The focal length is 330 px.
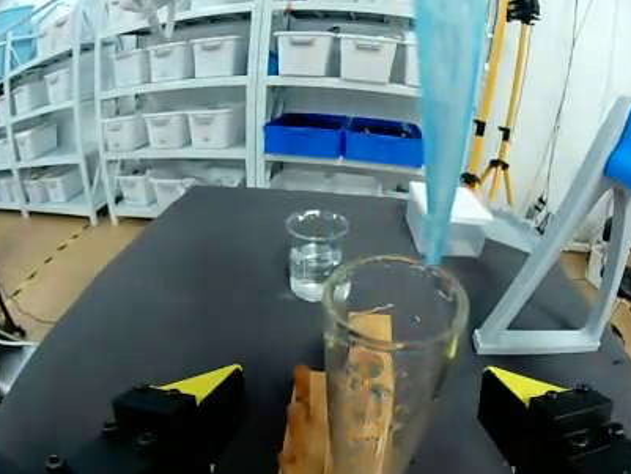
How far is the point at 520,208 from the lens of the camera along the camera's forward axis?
2.23 metres

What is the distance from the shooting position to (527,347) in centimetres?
27.3

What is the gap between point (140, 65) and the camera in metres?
1.68

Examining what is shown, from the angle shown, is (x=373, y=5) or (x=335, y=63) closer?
(x=373, y=5)

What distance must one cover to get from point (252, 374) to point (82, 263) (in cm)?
205.3

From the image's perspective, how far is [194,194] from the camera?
2.107 ft

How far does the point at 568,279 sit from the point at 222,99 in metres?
2.28

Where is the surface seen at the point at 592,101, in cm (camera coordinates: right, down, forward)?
(205.3, -109.9, 172.3)

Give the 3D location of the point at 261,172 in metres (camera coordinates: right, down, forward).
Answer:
(-0.310, -0.367, 1.862)

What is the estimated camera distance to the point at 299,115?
2.09 metres

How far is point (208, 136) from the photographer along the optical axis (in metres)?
1.81

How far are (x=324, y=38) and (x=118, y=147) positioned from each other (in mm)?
1480

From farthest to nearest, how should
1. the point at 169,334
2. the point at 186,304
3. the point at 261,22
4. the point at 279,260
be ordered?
1. the point at 261,22
2. the point at 279,260
3. the point at 186,304
4. the point at 169,334

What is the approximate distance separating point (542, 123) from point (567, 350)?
2.32 m

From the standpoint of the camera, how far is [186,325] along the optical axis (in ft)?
1.06

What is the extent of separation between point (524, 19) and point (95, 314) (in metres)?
2.12

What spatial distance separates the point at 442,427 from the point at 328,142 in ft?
5.14

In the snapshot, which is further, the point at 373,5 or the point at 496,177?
the point at 496,177

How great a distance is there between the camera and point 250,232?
50.3 cm

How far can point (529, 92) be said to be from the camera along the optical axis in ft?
5.96

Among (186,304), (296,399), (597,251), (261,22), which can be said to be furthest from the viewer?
(597,251)

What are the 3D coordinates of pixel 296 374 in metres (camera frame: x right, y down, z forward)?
(-0.017, 0.107, 0.246)

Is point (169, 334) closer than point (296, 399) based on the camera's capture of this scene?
No
